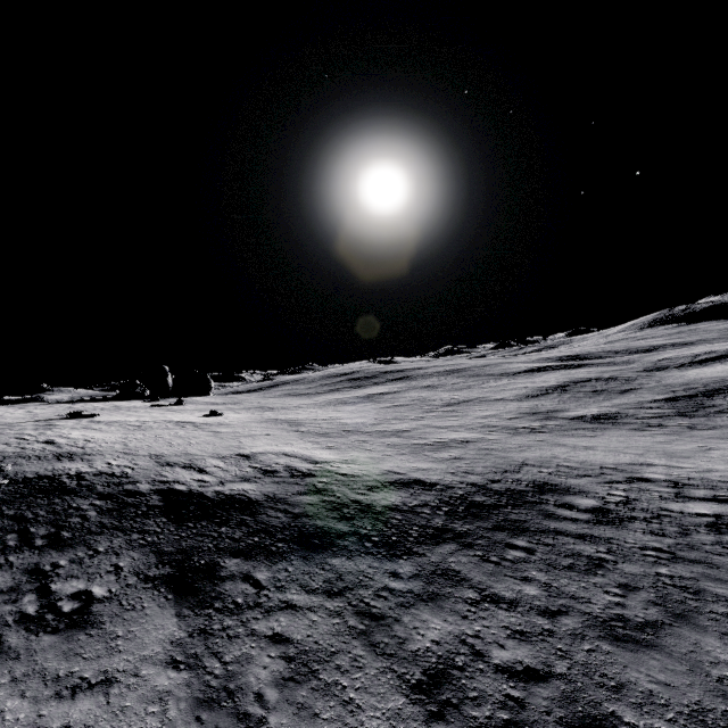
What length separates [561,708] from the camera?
22.6ft

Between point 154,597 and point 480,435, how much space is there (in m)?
21.2

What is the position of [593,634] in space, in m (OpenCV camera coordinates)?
(5.29, 6.23, 8.40)

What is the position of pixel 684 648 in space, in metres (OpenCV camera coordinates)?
(6.86, 6.11, 7.80)

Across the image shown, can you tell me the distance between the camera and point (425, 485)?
17625mm

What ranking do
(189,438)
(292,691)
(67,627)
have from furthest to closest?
1. (189,438)
2. (67,627)
3. (292,691)

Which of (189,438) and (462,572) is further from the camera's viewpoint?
(189,438)

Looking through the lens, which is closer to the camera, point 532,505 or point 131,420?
point 532,505

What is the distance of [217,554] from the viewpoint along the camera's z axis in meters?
12.4

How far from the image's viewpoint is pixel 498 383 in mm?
53562

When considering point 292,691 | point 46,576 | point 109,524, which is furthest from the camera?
point 109,524

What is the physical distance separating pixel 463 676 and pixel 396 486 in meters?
10.1

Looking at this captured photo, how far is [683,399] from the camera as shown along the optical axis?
30.1 m

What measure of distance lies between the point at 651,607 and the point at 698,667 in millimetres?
1650

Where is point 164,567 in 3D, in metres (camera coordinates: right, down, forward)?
(-6.44, 6.55, 11.75)

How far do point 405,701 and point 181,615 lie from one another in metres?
6.27

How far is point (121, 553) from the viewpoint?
1230 centimetres

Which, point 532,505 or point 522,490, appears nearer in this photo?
point 532,505

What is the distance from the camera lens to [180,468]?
19.8m

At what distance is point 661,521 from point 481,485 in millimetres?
6571

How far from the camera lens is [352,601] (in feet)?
33.4

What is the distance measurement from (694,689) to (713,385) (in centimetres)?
3610

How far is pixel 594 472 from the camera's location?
17.2m
